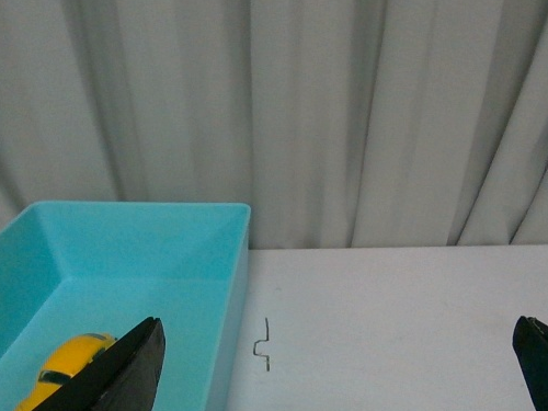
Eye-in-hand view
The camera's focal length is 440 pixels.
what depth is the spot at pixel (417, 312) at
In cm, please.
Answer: Around 46.7 cm.
